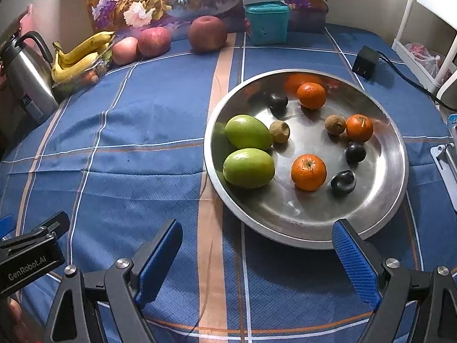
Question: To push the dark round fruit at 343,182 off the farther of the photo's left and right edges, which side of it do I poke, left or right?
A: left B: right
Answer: B

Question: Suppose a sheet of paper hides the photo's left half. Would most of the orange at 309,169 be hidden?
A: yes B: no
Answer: B

